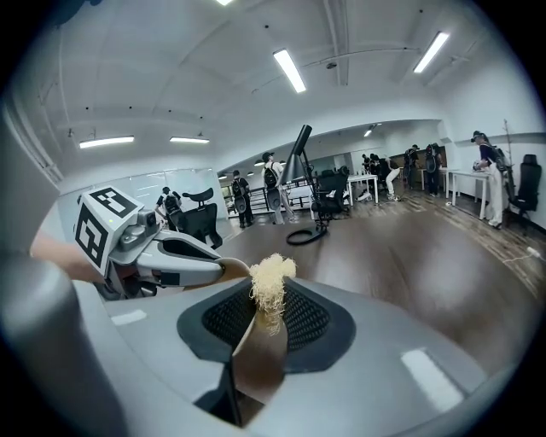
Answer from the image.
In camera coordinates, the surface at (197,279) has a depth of 130mm.
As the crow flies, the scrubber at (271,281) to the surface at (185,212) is 1473mm.
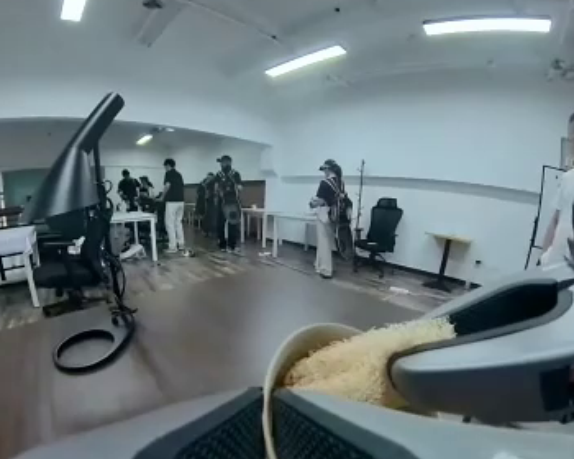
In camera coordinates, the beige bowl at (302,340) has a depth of 129mm.
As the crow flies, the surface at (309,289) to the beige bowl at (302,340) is 687mm.
